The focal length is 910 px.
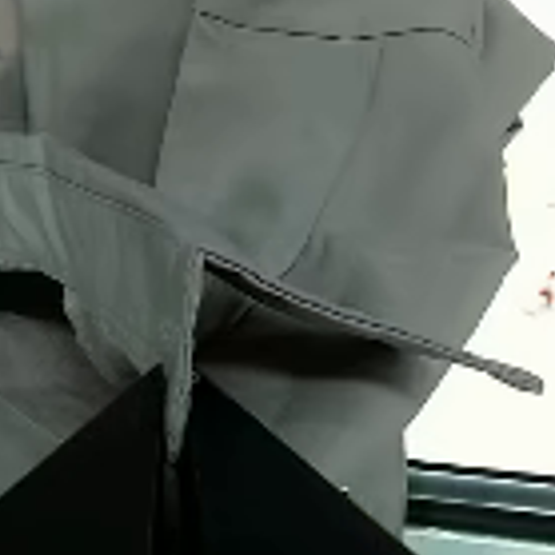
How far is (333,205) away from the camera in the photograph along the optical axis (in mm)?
384

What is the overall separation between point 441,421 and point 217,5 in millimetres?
203

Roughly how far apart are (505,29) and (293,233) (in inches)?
4.80

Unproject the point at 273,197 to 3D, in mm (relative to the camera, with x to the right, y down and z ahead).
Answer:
(-2, -33, 379)

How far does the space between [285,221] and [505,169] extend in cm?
9.5

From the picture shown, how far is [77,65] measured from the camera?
407 mm

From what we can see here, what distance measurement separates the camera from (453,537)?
405mm

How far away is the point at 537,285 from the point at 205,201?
0.143 m

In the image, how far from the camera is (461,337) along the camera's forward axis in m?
0.378

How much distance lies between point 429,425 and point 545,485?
5.3 cm

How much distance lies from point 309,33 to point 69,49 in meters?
0.108

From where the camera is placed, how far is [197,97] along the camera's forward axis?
1.269 ft

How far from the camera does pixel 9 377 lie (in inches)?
15.43

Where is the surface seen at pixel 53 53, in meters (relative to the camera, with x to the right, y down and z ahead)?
(-0.101, -0.102, 0.408)

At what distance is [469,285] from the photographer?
38.2 cm

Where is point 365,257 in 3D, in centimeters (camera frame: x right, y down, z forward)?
(3.5, -0.8, 37.9)

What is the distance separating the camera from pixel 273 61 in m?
0.386

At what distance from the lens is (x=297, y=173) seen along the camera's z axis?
380 millimetres
